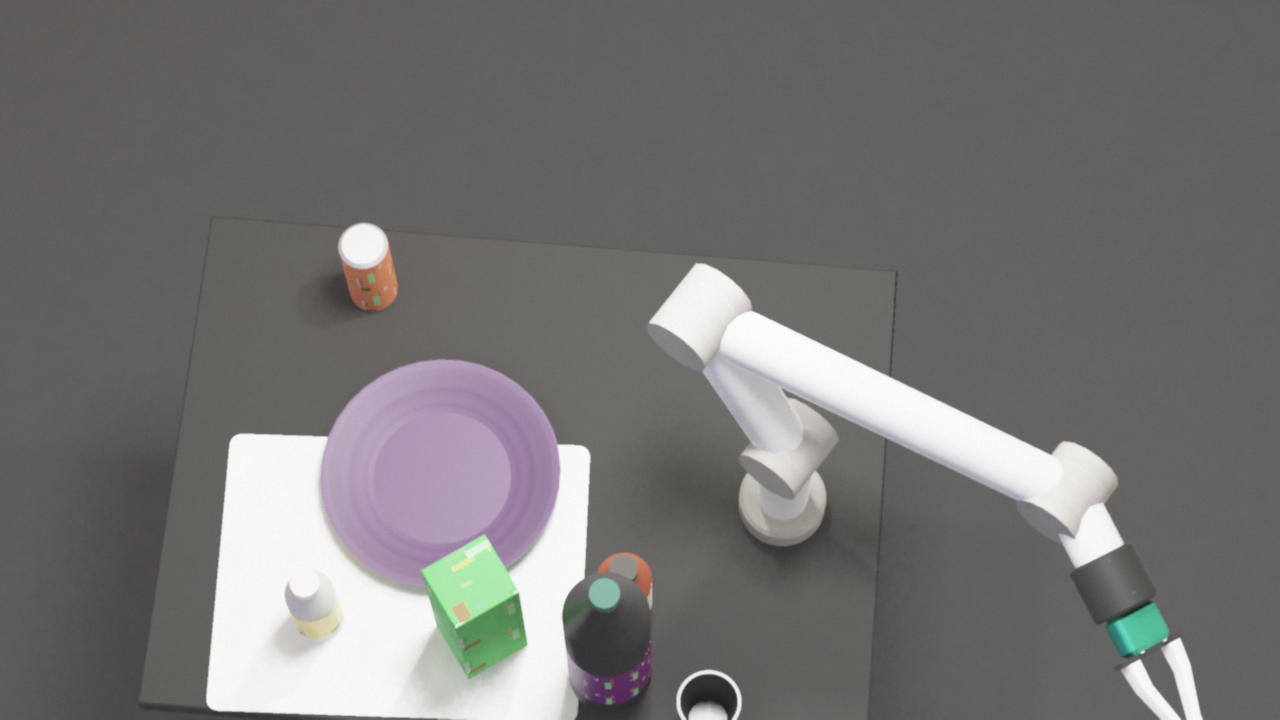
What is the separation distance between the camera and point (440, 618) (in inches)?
120.62

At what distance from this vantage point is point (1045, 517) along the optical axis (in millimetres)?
2947

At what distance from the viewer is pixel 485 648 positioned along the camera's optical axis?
3.076 metres

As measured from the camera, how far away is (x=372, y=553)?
10.424 feet

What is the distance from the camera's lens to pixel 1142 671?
9.595 feet

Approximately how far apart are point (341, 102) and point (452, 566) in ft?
4.763

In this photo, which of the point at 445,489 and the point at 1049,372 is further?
the point at 1049,372

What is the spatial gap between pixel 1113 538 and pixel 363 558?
2.627 ft

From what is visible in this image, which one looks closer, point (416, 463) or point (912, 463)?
point (416, 463)

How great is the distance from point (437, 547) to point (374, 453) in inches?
5.07

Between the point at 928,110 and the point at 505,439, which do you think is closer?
the point at 505,439

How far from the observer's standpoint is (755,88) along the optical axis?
14.056ft

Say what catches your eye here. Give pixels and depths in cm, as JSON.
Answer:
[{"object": "plate", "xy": [439, 468], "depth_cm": 322.5}]

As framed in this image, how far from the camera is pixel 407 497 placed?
3.213m

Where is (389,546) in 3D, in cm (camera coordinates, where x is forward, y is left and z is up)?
(318.7, 27.0, -20.1)

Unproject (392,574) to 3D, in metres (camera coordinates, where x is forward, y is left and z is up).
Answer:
(3.165, 0.265, -0.229)

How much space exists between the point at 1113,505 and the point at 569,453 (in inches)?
43.51

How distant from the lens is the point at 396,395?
3.244m
